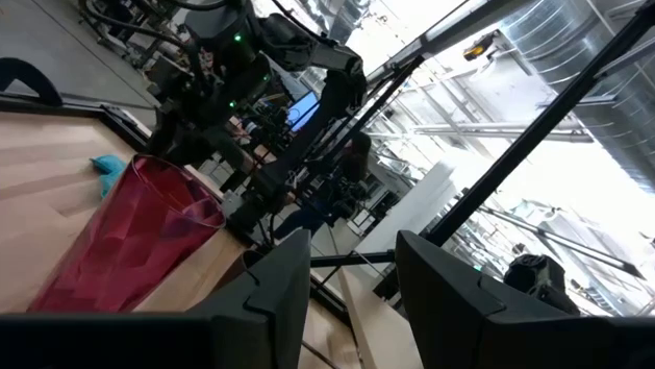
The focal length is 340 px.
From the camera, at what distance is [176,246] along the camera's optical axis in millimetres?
260

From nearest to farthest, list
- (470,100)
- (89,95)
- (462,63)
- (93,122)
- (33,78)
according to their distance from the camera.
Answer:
(33,78)
(93,122)
(89,95)
(462,63)
(470,100)

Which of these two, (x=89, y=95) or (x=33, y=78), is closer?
(x=33, y=78)

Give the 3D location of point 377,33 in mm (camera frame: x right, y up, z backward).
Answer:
(657, 1976, -4435)

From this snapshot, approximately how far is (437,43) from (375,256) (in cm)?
226.1

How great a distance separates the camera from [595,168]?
3081mm

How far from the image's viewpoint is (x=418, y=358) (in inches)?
17.90

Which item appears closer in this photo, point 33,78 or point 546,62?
point 33,78

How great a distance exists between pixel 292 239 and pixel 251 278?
27mm

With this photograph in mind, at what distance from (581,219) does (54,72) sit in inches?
217.61

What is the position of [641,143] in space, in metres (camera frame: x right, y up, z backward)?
(2.158, 0.282, -2.287)

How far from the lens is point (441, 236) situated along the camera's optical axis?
766mm

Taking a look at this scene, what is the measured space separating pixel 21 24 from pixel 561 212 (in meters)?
6.08

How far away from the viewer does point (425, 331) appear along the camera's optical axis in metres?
0.08

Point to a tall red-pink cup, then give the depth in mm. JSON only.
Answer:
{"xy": [129, 238], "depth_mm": 245}

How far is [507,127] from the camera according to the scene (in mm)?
3907

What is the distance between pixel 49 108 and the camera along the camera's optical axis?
1.776 feet

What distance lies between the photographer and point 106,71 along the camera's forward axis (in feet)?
13.16
